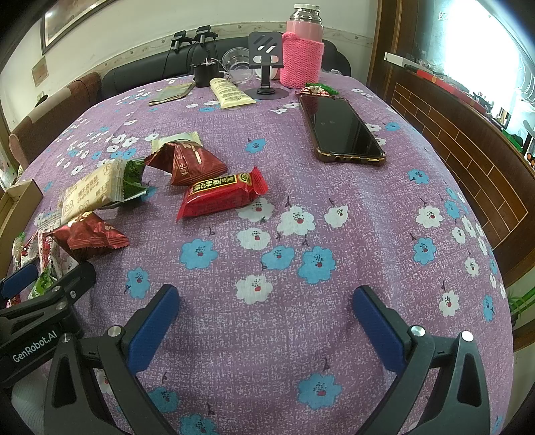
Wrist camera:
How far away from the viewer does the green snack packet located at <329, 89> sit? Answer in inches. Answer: 11.0 in or so.
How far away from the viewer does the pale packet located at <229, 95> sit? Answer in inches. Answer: 10.4 in or so.
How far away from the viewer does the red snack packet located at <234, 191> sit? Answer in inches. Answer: 5.4 in or so.
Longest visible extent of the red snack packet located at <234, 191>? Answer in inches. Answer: Best guess, 2.4 in.
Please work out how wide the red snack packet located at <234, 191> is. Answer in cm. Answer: Probably around 2.4 cm.
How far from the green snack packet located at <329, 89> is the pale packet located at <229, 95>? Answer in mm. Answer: Best guess: 167 mm.
